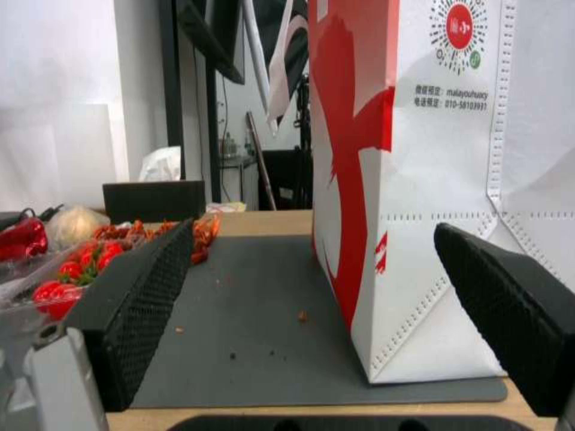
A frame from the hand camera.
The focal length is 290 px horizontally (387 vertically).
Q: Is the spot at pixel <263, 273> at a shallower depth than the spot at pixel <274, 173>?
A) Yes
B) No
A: A
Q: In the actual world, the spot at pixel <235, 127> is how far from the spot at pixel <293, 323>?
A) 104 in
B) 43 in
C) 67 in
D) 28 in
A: A
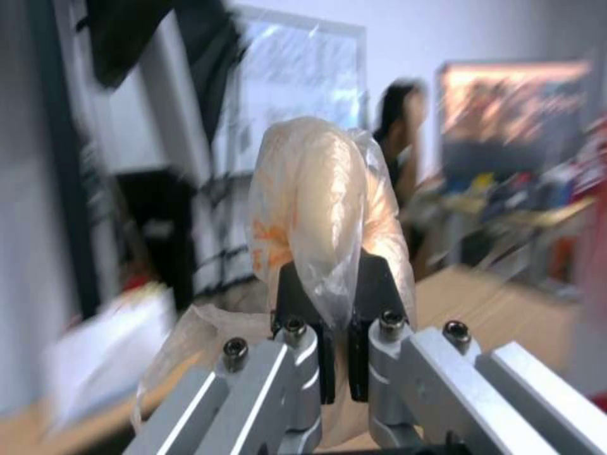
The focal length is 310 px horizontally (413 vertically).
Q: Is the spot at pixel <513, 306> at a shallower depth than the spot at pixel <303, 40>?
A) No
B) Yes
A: B
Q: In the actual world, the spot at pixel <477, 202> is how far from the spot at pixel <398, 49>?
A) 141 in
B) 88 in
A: B
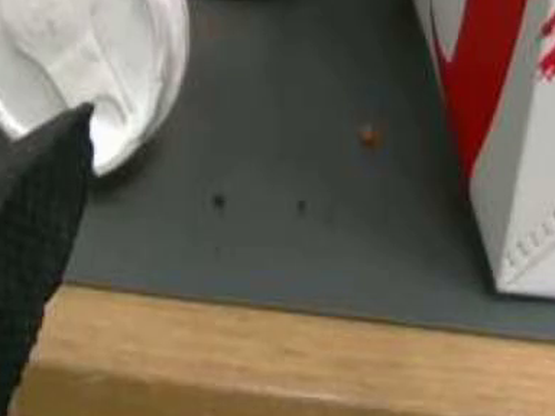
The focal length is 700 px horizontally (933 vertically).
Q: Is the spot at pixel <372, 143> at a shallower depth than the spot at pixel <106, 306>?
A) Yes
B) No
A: B
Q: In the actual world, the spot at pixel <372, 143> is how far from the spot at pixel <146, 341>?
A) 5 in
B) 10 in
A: A
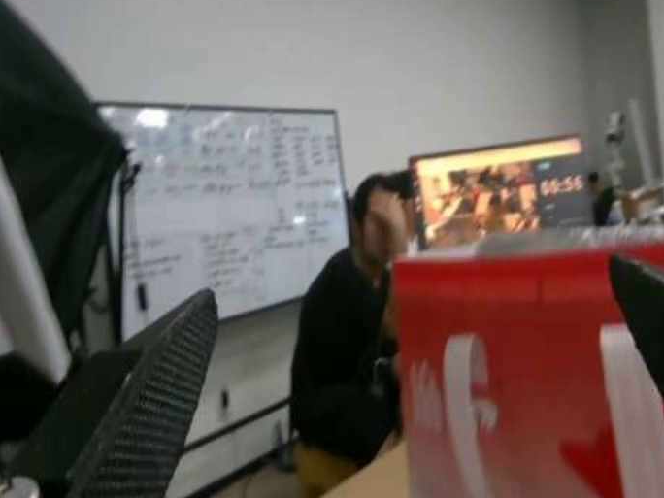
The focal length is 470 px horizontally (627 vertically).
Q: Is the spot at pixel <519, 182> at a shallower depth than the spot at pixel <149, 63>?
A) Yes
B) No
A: A
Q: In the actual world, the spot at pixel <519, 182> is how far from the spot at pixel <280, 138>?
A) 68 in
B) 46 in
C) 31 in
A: A
